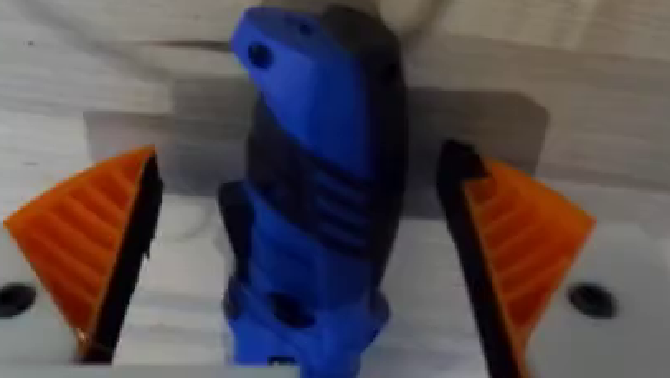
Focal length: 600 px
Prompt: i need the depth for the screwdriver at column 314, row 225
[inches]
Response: 7

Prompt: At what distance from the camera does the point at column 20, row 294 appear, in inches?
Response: 6

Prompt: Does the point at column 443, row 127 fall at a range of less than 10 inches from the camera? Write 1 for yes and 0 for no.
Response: 1

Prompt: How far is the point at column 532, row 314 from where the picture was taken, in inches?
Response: 5

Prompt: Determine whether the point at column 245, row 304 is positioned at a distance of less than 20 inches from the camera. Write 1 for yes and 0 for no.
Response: 1

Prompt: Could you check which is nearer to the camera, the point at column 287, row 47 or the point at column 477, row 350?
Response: point at column 287, row 47

